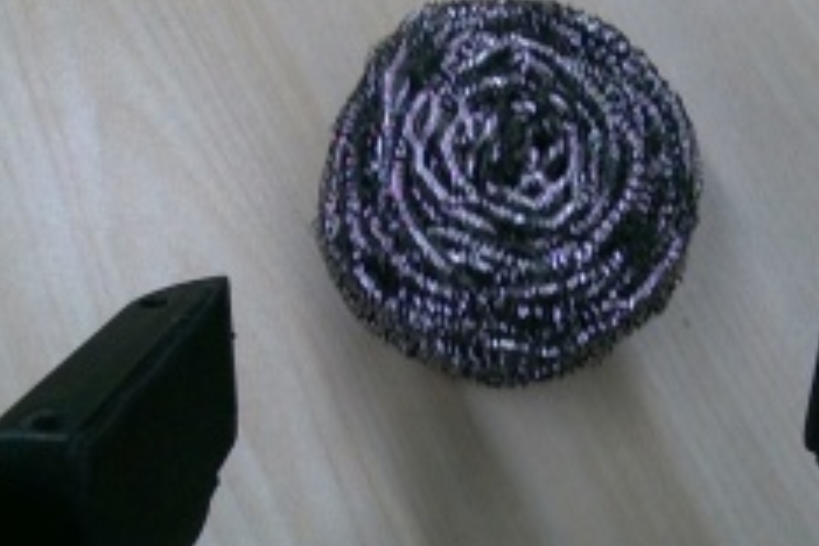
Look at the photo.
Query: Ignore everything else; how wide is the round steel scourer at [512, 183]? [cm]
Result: 5.4 cm.
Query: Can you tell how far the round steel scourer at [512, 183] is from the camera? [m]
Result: 0.107 m.
